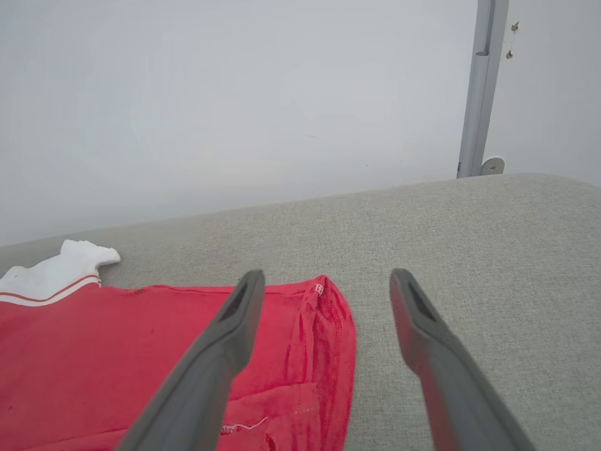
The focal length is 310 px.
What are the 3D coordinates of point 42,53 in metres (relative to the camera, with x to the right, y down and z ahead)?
(-0.368, -0.245, 0.446)

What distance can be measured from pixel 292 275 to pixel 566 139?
24.02 inches

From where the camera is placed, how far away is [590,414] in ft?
0.571

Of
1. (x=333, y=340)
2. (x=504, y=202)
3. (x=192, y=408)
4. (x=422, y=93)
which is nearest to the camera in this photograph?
(x=192, y=408)

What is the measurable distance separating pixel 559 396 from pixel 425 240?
0.531 ft

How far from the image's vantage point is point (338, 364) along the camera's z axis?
0.221 m

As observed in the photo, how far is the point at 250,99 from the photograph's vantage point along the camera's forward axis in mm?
485

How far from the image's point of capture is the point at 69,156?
21.74 inches

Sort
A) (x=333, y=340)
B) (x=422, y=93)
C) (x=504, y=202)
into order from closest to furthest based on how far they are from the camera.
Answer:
(x=333, y=340) < (x=504, y=202) < (x=422, y=93)

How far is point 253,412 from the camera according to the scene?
206 millimetres

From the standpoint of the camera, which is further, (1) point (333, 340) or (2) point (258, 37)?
(2) point (258, 37)

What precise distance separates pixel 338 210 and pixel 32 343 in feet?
1.134

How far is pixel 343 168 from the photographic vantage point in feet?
1.817

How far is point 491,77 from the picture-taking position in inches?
19.20

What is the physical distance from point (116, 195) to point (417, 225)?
54.5 cm

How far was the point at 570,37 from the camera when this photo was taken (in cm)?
44.9

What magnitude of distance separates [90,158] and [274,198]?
0.325 metres

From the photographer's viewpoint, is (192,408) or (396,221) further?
(396,221)

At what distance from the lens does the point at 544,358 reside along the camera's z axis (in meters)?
0.203

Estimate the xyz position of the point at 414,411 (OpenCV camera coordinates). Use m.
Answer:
(0.075, 0.121, 0.197)

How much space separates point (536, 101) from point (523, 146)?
0.083m

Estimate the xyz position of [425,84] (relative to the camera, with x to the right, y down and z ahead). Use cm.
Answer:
(19.1, -21.6, 45.9)
